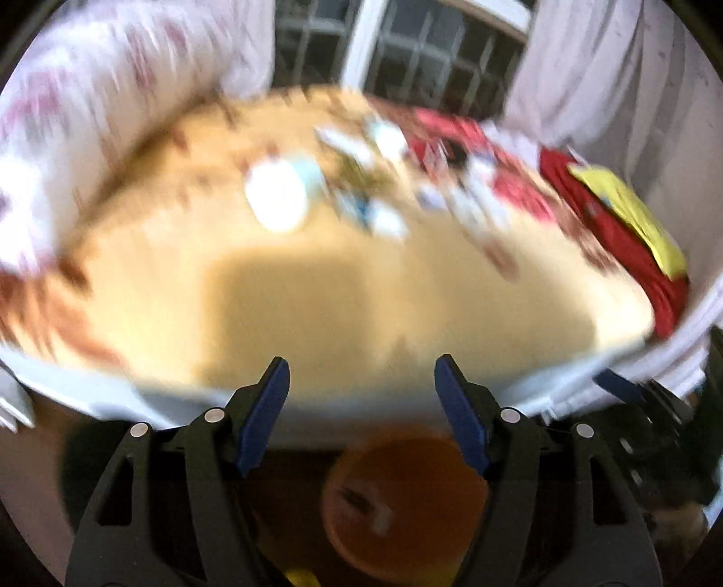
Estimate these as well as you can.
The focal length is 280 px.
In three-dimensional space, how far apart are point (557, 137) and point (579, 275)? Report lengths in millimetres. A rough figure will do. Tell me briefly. Between point (557, 137) and point (579, 275), the distance is 654 millimetres.
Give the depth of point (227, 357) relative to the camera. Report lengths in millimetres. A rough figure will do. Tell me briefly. The depth of point (227, 357) is 133 millimetres.
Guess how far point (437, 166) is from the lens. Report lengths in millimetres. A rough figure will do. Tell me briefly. The estimated depth of point (437, 166) from the camera is 371 millimetres.
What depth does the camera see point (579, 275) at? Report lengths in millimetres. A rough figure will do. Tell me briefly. Point (579, 275) has a depth from the camera of 277 millimetres.
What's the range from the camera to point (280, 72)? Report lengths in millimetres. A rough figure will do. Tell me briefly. The distance between the lens and point (280, 72) is 572 millimetres.
